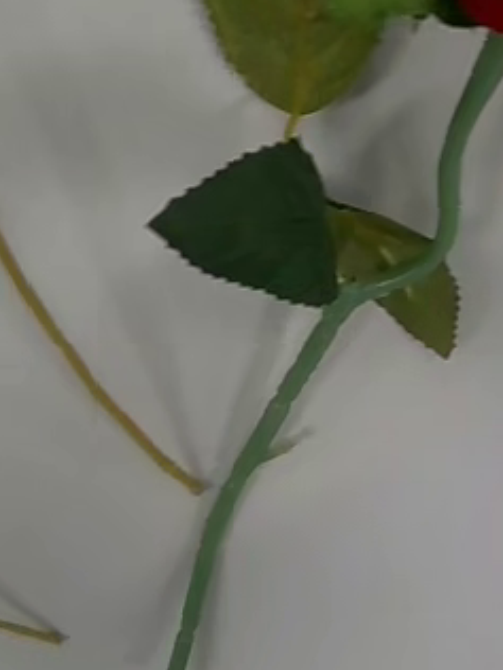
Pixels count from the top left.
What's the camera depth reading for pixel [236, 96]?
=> 7.2in
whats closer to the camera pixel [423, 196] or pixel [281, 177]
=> pixel [281, 177]
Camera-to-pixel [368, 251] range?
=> 7.8in
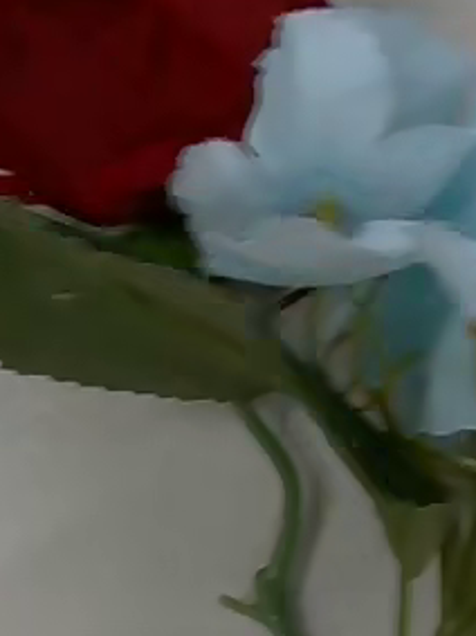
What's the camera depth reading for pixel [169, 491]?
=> 8.1in
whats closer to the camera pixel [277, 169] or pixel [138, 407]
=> pixel [277, 169]
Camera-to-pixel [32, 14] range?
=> 6.3in
